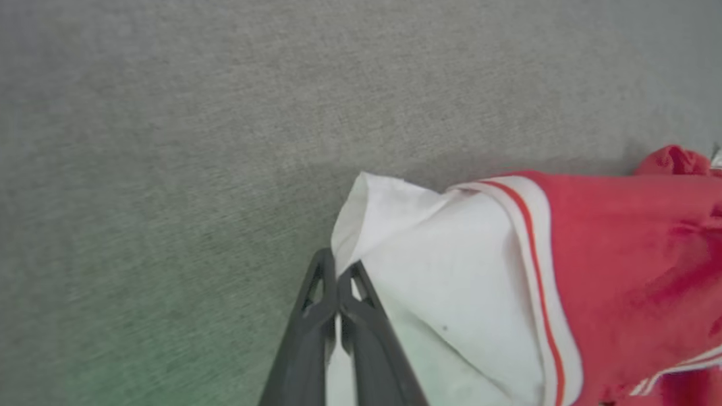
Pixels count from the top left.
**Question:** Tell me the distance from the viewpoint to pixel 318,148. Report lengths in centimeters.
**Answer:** 15.5 centimeters

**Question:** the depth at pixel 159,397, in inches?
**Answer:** 4.4 inches

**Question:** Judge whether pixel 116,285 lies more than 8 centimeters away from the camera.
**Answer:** yep

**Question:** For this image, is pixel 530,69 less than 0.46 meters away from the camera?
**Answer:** yep

